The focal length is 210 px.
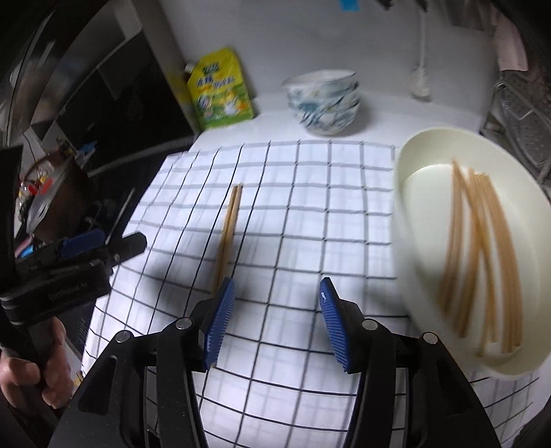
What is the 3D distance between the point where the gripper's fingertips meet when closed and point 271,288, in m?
0.083

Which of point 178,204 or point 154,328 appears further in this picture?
point 178,204

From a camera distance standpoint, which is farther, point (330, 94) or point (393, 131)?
point (393, 131)

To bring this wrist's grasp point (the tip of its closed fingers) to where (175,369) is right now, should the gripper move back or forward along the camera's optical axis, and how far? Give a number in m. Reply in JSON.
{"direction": "back", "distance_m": 0.078}

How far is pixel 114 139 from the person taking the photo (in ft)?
1.375

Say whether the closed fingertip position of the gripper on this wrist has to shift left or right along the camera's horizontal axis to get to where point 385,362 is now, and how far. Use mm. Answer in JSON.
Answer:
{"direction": "right", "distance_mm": 35}

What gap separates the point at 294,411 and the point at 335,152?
31.5 centimetres

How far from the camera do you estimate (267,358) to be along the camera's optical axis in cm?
17.3

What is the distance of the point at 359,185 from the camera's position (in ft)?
0.830

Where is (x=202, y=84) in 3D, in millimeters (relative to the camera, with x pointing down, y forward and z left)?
(-319, 346, 157)

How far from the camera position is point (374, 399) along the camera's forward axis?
0.042 meters

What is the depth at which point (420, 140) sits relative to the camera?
0.602ft

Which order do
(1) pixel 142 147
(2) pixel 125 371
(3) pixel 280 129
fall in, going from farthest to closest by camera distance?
(1) pixel 142 147 > (3) pixel 280 129 > (2) pixel 125 371

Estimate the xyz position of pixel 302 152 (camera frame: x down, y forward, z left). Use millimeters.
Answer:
(-120, 291, -38)

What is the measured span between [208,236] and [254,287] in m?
0.095

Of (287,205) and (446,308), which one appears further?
(287,205)

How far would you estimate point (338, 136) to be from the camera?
1.035ft

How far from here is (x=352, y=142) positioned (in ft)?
0.902

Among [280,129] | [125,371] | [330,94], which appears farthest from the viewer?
[280,129]

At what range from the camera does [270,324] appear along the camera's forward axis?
19.1 centimetres

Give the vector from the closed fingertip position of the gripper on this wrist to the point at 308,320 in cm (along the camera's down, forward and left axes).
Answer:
(4.3, 5.7, -2.9)

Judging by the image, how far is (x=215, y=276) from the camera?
8.99 inches

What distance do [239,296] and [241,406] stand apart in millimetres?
117

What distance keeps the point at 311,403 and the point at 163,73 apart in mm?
536

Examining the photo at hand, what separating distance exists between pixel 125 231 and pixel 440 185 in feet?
1.555

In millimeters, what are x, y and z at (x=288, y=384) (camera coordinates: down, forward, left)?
(135, 157, -10)

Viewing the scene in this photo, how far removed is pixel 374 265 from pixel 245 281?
137mm
